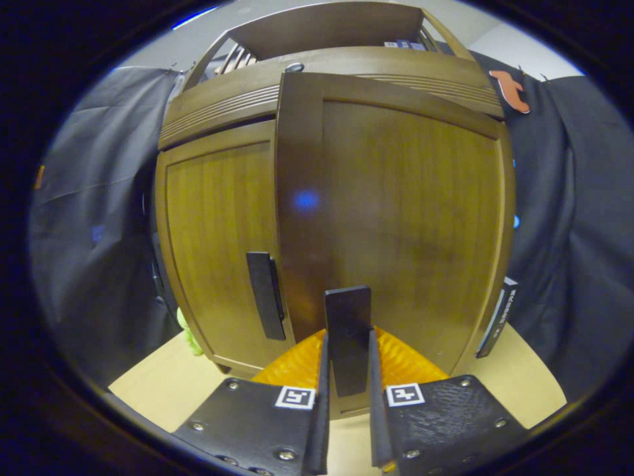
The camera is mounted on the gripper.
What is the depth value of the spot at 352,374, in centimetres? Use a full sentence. The spot at 352,374 is at a depth of 13.2 cm.
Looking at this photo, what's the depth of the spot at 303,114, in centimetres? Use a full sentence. The camera is separated from the spot at 303,114 by 12.3 cm.
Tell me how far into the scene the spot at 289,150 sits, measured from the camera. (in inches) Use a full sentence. The depth of the spot at 289,150 is 5.0 in.
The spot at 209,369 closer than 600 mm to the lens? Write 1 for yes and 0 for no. 1
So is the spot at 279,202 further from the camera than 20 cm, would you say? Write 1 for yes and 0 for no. 0
